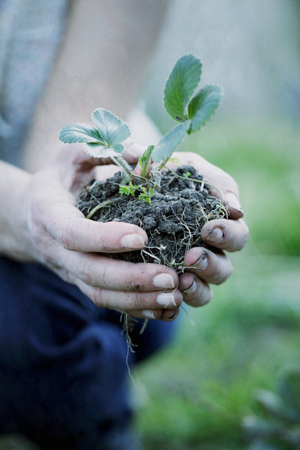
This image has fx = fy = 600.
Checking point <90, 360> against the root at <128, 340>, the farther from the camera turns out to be point <90, 360>.
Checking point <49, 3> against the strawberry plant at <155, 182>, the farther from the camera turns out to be point <49, 3>.
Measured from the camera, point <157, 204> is 16in away.
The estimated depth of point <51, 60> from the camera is 21in.
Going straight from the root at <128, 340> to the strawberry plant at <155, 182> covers 5in.
